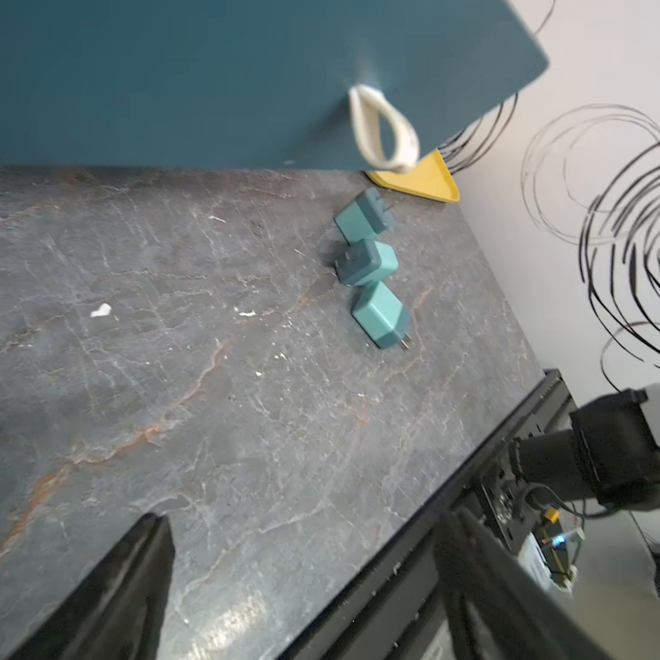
Looking at this photo, what's the depth of the teal plug at pixel (379, 311)? Answer: 36.4 cm
Sideways adjustment for the teal plug at pixel (379, 311)? Answer: 6.7 cm right
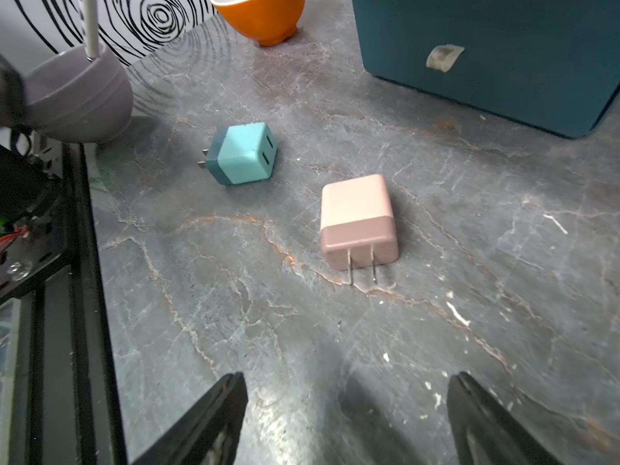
Looking at this photo, what's the depth of the teal plug? Answer: 19.9 cm
Sideways adjustment for the teal plug? Answer: 8.0 cm left
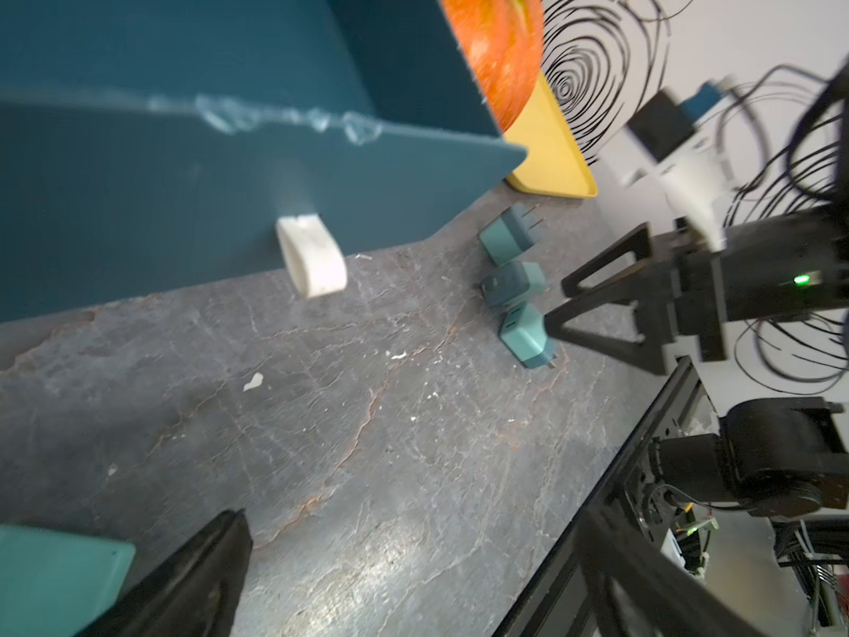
Looking at this photo, what's the depth of the teal plug at pixel (523, 335)? Answer: 31.4 cm
Sideways adjustment for the teal plug at pixel (523, 335)? Answer: 9.8 cm right
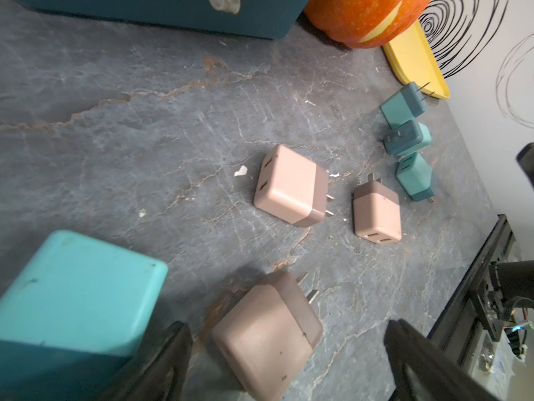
Looking at this photo, what's the depth of the teal plug at pixel (413, 173)? Answer: 27.2 cm
Sideways adjustment for the teal plug at pixel (413, 173)? Answer: 15.3 cm right
